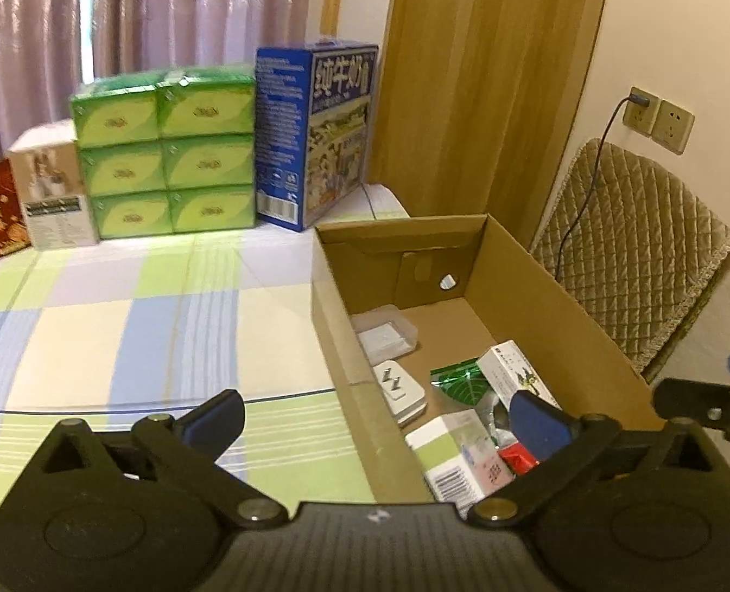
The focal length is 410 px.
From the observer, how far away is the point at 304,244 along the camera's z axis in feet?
2.005

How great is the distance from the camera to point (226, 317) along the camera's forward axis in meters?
0.475

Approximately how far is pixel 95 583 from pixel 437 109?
32.19 inches

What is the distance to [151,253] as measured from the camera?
0.550 meters

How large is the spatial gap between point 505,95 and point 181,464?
2.868 feet

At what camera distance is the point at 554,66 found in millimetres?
721

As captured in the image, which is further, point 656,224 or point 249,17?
point 249,17

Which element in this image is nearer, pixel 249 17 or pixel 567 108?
pixel 567 108

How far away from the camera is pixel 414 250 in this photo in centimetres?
46.0

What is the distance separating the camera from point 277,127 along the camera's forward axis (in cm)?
53.3

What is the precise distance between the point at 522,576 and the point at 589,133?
3.293 ft

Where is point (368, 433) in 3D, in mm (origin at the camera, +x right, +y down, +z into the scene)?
(2, 106, 299)

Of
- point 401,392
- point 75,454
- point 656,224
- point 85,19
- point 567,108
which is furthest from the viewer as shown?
point 85,19

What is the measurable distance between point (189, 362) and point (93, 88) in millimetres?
405

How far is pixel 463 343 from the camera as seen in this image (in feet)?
1.584

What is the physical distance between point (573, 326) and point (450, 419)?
7.59 inches

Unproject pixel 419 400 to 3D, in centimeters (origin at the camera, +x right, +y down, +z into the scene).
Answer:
(5.2, 10.1, 37.9)

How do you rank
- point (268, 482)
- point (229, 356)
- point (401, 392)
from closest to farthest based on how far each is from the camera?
point (268, 482) < point (401, 392) < point (229, 356)

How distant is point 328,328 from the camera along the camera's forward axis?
38.4 cm

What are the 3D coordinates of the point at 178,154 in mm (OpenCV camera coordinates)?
(-265, -200, 507)

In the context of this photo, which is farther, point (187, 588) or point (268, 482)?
point (268, 482)

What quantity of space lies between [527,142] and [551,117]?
9.0cm

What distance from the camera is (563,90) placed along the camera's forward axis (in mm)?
767
